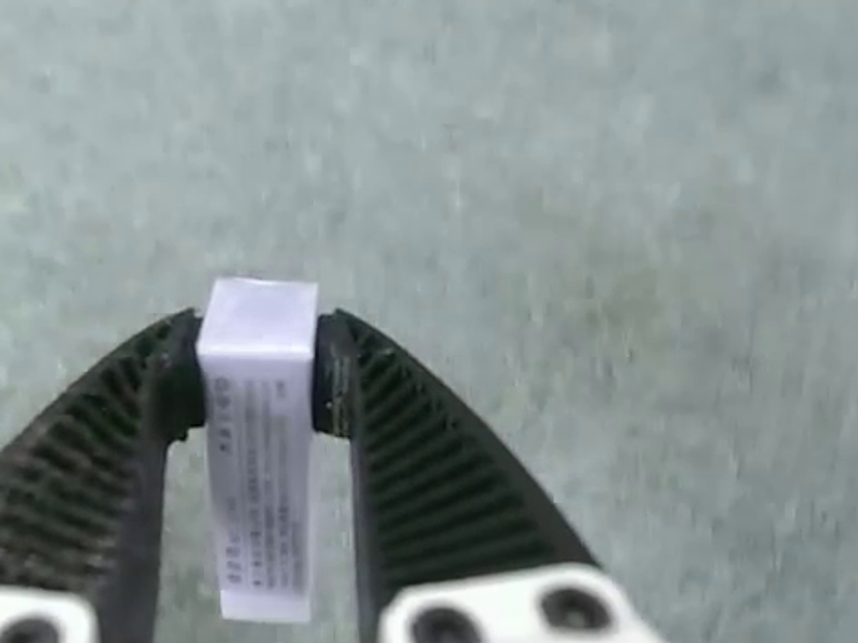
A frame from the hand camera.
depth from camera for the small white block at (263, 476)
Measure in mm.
Maybe 137 millimeters.
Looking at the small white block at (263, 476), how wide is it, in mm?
Around 17 millimeters across.
